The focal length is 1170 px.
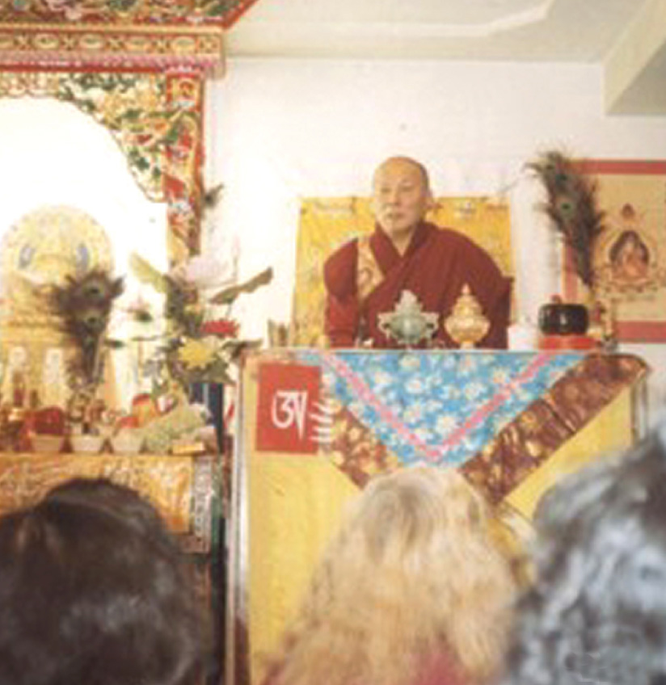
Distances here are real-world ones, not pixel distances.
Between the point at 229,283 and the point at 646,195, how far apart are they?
1.88m

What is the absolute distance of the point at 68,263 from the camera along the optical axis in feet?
16.3

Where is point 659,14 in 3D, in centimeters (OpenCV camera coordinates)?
(124, -124, 442)

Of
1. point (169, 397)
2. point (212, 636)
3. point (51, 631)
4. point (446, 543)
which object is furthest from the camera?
point (169, 397)

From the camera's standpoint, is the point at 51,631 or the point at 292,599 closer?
the point at 51,631

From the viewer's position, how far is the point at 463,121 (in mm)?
5172

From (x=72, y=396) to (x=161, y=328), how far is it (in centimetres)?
50

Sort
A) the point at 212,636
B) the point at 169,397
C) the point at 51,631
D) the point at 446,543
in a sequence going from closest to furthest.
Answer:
the point at 51,631 < the point at 212,636 < the point at 446,543 < the point at 169,397

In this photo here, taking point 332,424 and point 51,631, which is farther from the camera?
point 332,424

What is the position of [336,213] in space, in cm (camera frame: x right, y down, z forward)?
(2, -56, 509)

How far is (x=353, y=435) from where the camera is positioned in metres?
3.76

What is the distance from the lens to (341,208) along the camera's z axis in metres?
5.09

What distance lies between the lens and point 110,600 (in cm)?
106

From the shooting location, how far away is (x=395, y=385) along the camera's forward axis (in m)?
3.78

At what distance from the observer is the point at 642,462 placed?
0.58m

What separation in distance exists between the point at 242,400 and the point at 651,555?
3.30m

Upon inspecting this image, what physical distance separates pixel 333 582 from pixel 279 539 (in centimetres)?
23

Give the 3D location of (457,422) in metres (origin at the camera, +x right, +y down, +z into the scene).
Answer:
(0.40, 0.26, 3.74)

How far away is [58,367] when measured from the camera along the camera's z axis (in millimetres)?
4844

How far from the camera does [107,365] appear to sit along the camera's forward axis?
488cm

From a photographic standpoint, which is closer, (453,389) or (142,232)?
(453,389)

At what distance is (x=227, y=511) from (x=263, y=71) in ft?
7.14

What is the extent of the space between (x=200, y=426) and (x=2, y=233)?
1.56 metres
